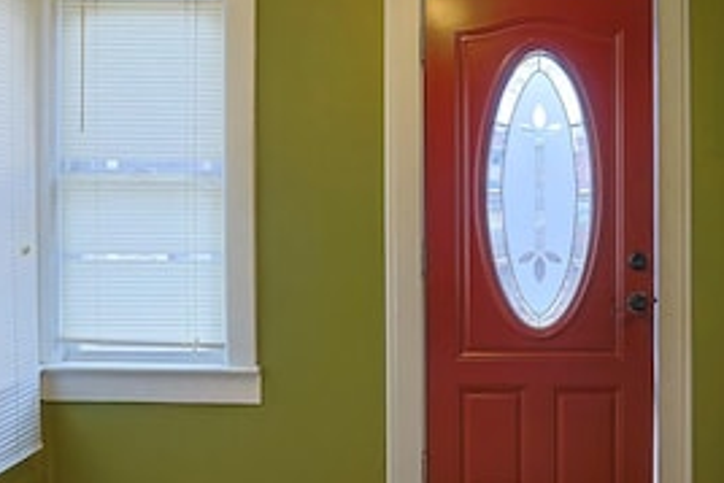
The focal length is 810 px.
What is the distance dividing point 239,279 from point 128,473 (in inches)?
31.7

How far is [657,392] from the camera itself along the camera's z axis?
2.86 meters

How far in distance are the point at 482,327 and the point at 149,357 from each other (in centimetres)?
120

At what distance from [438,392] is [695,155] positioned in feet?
4.18

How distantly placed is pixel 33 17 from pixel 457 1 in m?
1.48

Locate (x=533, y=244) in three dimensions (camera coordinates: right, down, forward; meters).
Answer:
(0.64, 0.01, 2.92)

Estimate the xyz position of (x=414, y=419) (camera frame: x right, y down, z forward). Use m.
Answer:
(0.21, 0.63, 2.98)

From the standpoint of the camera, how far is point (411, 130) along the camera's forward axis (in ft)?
9.44

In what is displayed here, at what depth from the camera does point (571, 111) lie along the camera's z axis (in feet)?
9.37

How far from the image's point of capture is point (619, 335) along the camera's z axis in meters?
2.89

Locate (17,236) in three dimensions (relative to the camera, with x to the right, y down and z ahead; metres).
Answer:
(-1.12, -0.04, 2.91)

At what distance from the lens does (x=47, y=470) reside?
3.18 m

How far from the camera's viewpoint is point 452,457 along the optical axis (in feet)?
9.89

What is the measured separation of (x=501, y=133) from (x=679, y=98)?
660mm

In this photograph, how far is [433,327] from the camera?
298 centimetres

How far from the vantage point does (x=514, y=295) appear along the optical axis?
2.94 m

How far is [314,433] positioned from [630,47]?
1810 mm

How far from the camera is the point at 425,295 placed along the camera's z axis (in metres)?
2.96
